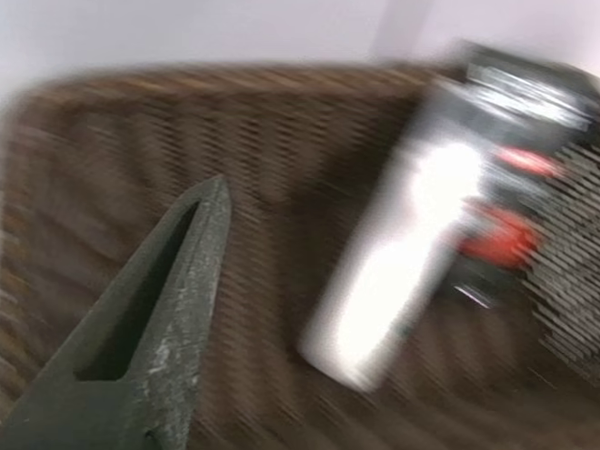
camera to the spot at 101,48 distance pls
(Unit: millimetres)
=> Approx. 272mm
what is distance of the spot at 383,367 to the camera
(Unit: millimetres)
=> Approx. 334mm
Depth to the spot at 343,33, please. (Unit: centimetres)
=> Approx. 27.9cm
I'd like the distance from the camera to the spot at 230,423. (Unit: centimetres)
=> Approx. 31.7cm
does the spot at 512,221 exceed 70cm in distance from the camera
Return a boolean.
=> False
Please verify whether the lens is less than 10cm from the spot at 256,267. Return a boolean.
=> False
